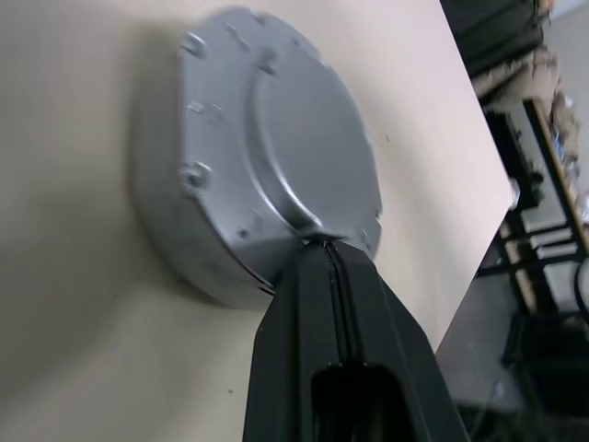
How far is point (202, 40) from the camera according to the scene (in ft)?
0.31

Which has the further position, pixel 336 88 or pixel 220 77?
pixel 336 88

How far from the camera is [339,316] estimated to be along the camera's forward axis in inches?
2.58

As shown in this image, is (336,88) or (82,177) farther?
(336,88)

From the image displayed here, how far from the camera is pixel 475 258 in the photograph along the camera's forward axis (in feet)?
1.14

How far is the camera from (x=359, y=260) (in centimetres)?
7.8

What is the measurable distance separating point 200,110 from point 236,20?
37 mm

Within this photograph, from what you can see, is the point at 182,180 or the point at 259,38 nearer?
the point at 182,180

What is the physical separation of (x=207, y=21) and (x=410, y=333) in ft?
0.31

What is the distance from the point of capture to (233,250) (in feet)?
0.28

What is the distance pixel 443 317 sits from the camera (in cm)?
26.0

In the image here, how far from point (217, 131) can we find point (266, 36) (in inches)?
1.71

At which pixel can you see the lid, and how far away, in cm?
[266,157], 9.4 cm

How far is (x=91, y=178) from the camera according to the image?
103mm

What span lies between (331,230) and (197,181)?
0.04 m

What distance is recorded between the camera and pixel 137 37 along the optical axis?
12.8cm

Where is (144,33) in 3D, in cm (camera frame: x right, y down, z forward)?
(-5.5, -6.9, 13.1)

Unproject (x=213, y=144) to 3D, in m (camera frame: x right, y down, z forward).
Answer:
(-0.020, -0.019, 0.087)
